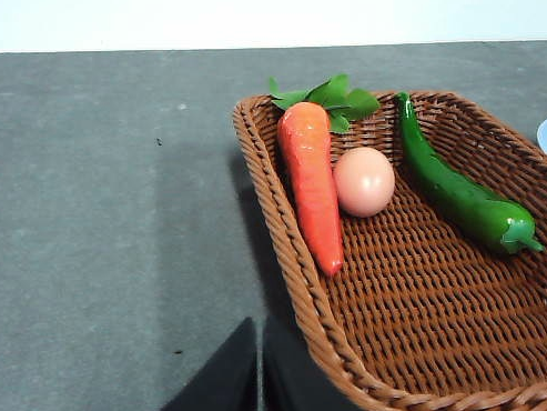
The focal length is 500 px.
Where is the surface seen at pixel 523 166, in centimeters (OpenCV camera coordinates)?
(16.8, -2.6, 34.6)

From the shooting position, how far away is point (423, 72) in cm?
67.6

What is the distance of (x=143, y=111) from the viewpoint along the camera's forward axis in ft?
1.733

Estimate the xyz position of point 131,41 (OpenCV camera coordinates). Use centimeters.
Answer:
(-19.4, -22.4, 68.9)

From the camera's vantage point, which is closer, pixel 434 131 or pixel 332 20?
pixel 434 131

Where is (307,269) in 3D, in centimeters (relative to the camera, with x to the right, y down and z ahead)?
(1.6, 2.9, 22.8)

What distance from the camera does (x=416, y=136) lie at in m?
0.400

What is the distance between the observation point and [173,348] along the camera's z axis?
0.270 meters

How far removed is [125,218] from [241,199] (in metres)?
0.089

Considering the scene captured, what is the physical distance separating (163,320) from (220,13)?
527mm

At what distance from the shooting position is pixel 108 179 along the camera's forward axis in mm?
412

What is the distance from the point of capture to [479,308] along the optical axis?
29.0cm

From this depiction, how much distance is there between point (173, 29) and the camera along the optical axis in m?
0.694

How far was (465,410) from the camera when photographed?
6.78 inches

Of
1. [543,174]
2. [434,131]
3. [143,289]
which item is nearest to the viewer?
[143,289]

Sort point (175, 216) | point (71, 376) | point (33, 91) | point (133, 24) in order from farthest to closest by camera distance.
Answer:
1. point (133, 24)
2. point (33, 91)
3. point (175, 216)
4. point (71, 376)

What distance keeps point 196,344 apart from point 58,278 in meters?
0.104

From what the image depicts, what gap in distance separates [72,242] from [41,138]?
0.562 feet

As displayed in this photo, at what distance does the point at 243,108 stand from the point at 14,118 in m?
0.263

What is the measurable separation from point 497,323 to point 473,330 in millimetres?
16

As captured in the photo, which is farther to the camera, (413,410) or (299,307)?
(299,307)

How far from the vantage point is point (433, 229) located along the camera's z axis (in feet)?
1.151

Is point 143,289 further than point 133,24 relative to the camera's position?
No
